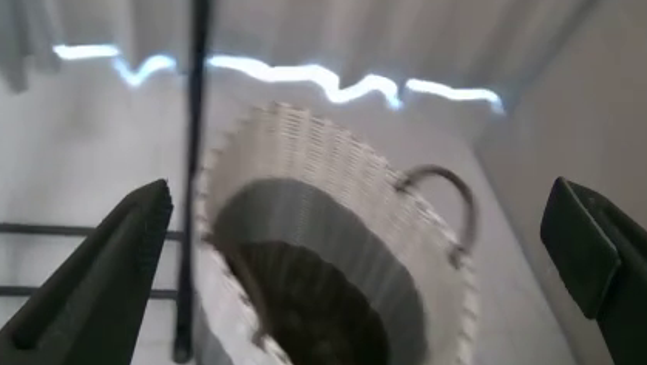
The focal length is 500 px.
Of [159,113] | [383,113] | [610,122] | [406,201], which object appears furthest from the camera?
[383,113]

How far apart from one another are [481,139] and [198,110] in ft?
3.33

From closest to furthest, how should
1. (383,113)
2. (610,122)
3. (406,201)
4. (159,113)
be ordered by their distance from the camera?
(406,201) < (610,122) < (159,113) < (383,113)

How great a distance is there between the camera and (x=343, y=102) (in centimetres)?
149.7

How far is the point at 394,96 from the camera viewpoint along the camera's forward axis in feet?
5.11

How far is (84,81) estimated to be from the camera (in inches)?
52.03

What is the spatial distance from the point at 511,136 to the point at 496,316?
50.0 centimetres

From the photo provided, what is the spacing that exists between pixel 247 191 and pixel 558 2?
1.05 m

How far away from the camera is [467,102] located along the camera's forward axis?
1.63 metres

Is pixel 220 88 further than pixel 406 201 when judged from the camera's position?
Yes

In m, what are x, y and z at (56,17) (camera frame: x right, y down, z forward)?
(-0.684, -0.421, 1.300)

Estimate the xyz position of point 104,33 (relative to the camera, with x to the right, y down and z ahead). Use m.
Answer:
(-0.591, -0.401, 1.370)

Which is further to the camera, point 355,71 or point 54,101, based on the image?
point 355,71

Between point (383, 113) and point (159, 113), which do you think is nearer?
point (159, 113)

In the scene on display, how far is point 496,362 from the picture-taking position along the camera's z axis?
42.12 inches

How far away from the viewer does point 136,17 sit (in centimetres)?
126.8

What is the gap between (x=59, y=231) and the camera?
1.03 metres

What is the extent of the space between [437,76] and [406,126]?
206 millimetres

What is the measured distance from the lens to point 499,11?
1399mm

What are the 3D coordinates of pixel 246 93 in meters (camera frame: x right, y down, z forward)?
(-0.216, -0.248, 1.427)

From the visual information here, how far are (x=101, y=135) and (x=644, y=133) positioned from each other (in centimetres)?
120.8

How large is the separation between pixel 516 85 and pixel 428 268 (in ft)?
3.44

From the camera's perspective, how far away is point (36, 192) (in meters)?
1.08
